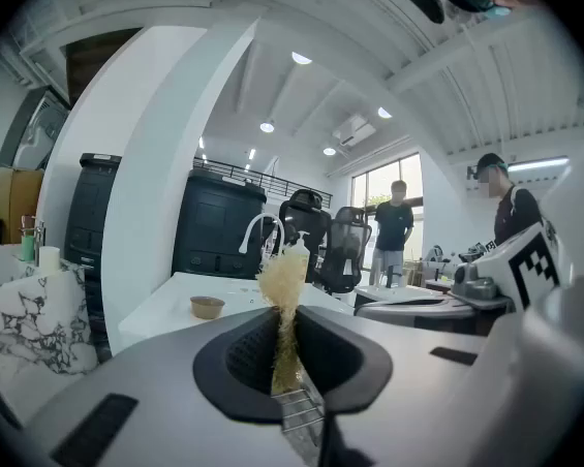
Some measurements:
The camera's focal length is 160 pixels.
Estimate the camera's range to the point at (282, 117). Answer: 501cm
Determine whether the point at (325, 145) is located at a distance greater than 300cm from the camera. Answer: yes
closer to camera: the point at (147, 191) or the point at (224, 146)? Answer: the point at (147, 191)
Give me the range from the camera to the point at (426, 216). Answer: 349cm
